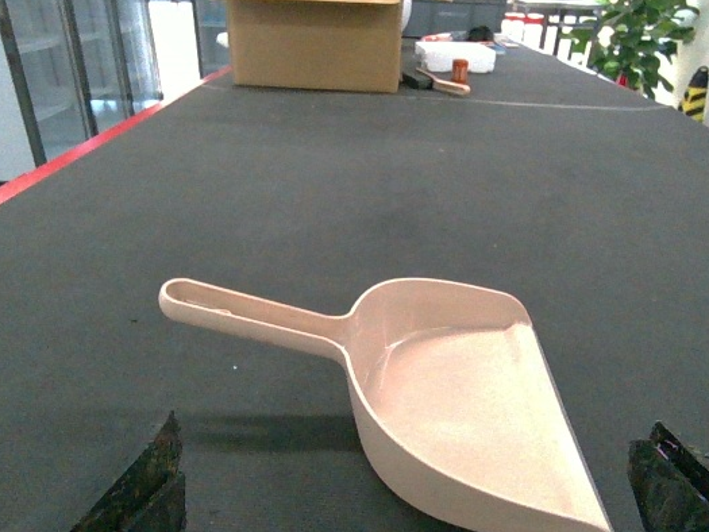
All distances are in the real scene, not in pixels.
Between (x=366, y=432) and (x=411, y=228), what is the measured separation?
402 mm

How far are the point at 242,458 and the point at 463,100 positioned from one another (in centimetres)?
123.1

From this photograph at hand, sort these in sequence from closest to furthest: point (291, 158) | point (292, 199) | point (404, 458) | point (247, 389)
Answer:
point (404, 458)
point (247, 389)
point (292, 199)
point (291, 158)

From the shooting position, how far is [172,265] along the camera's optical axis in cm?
59.9

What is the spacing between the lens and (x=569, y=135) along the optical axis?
1070 millimetres

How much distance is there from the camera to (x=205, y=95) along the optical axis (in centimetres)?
147.8

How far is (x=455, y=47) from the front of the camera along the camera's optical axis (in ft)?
6.16

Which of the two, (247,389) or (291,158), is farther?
(291,158)

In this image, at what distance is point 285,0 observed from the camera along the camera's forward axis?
1340mm

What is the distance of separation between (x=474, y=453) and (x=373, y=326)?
0.407 feet

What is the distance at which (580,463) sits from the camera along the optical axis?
13.25 inches

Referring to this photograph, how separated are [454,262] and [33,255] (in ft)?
1.54

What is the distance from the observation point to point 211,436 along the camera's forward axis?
370 mm

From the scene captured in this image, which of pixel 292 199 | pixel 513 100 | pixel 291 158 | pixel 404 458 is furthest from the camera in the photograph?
pixel 513 100

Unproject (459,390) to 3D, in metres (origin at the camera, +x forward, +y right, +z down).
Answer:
(0.409, 0.081, 0.096)

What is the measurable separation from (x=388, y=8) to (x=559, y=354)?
118.1cm

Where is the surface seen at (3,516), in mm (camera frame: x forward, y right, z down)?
(304, -199, 142)

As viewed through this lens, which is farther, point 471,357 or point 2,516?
point 471,357

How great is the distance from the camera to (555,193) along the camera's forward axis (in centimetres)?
79.9

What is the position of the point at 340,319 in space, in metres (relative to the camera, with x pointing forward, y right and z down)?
(0.375, -0.009, 0.037)

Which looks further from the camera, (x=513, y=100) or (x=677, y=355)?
(x=513, y=100)

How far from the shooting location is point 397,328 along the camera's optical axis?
1.500 ft

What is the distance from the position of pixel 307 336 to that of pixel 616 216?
54.7 centimetres
